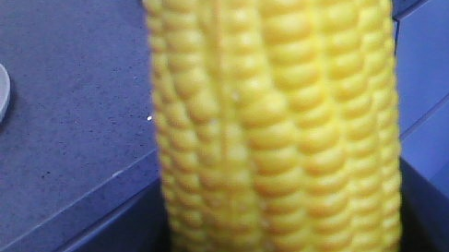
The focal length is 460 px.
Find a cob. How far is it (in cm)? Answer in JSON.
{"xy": [267, 1], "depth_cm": 7.0}
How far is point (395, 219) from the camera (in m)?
0.09
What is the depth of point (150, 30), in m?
0.08
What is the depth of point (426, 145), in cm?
100.3
